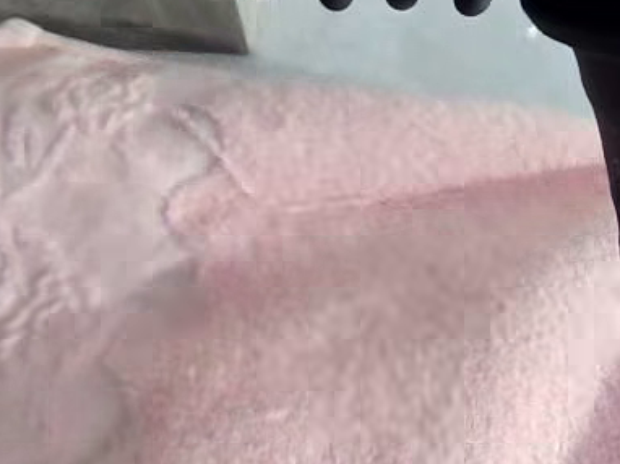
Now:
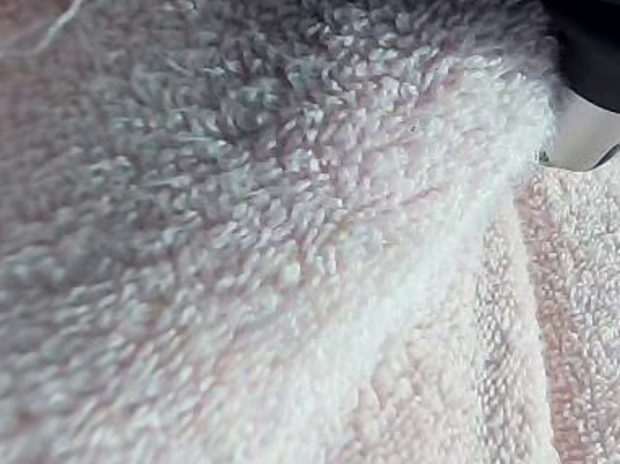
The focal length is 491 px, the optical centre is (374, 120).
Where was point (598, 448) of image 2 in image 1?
out of view
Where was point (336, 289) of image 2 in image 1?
out of view
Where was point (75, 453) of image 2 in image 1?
out of view
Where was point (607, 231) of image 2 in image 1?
out of view
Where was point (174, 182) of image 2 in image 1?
out of view
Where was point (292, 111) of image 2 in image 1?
out of view
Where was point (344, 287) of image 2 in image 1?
out of view
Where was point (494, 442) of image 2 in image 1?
out of view
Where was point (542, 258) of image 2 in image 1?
out of view
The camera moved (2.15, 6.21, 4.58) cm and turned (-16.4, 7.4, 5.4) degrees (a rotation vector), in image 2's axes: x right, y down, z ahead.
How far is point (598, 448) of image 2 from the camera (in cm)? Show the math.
Match in image 1: out of view, so can't triangulate
Depth by eye ≈ 9.0 cm
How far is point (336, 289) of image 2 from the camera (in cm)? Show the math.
Match in image 1: out of view, so can't triangulate
Depth by eye ≈ 8.0 cm
